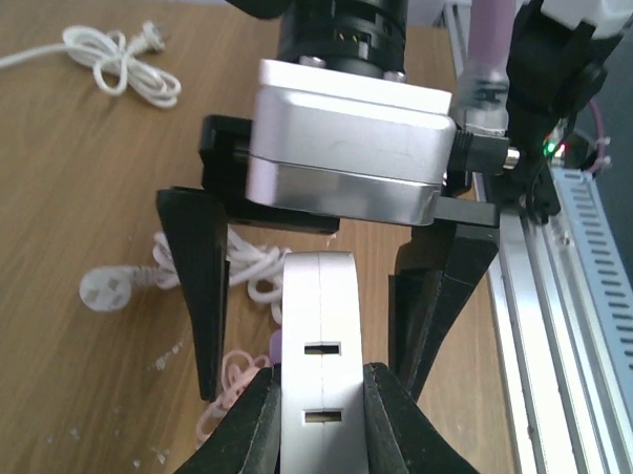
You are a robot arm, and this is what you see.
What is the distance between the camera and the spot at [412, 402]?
71 millimeters.
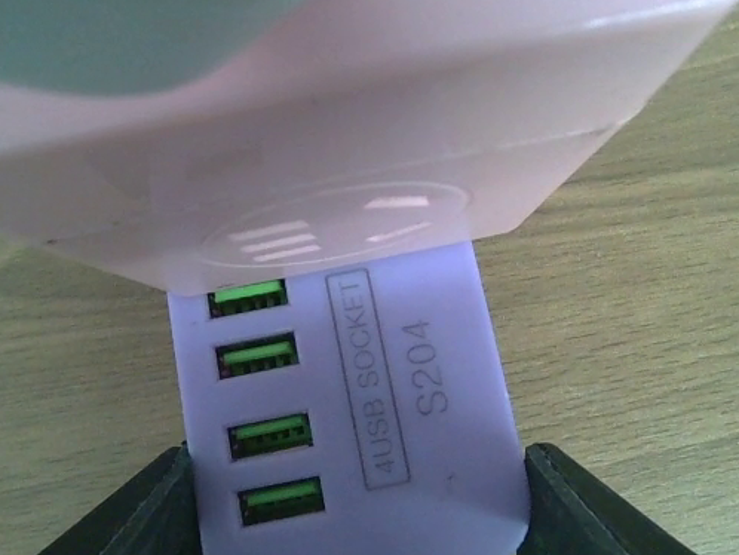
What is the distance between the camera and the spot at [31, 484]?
113 millimeters.
